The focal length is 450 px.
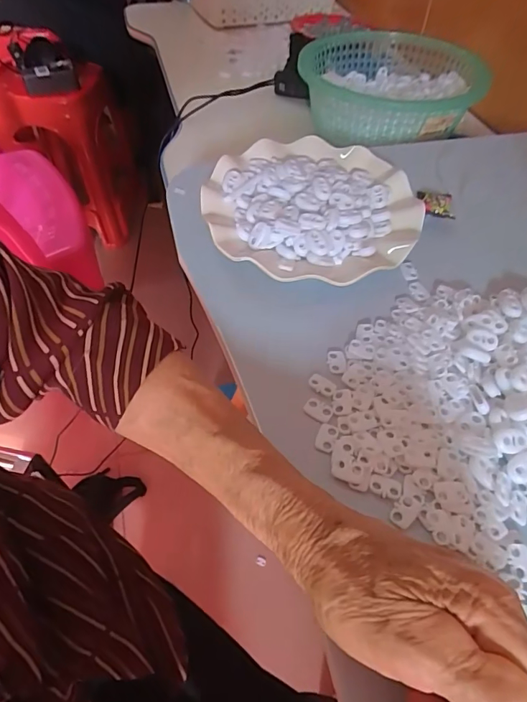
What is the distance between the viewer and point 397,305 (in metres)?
0.343

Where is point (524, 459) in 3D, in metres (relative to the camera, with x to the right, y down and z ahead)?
(0.152, 0.063, 0.262)

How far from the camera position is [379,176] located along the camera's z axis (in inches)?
15.94

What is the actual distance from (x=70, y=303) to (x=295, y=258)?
0.169 metres

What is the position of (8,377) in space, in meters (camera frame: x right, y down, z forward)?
(-0.141, 0.014, 0.249)

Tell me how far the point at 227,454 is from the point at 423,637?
0.113m

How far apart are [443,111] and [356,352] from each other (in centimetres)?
35.8

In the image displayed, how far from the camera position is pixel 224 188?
0.390m

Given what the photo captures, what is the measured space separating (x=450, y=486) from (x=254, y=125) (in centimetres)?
63.1

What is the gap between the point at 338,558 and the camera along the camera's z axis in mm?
183

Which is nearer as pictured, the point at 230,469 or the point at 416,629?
the point at 416,629

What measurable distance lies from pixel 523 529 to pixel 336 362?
0.474 feet

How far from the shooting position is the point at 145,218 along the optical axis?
1.743 m

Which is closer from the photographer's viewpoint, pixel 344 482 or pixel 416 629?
pixel 416 629

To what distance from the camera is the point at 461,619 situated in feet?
0.526

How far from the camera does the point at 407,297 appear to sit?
0.350 m

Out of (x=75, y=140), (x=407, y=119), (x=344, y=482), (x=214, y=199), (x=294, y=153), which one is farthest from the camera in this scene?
(x=75, y=140)

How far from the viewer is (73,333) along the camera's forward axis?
10.36 inches

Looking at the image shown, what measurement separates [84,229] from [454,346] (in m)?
1.048

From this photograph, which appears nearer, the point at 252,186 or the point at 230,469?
the point at 230,469

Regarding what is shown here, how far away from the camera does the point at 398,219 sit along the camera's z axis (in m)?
0.373

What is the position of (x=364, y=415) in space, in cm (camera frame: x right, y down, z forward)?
(6.4, 4.1, 28.4)

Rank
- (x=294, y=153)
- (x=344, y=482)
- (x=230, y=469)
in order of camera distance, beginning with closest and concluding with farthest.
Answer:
1. (x=230, y=469)
2. (x=344, y=482)
3. (x=294, y=153)
